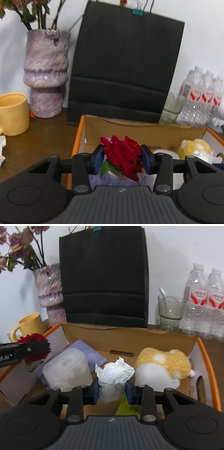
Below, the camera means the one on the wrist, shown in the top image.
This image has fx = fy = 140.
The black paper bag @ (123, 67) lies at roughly 329 millimetres from the camera.
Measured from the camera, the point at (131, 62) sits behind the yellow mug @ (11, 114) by 70 millimetres.
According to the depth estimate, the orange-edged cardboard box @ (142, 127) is 300 millimetres from the camera.
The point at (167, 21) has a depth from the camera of 278 millimetres.
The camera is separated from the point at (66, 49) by 326 millimetres.
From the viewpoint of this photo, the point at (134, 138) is 311 millimetres away.
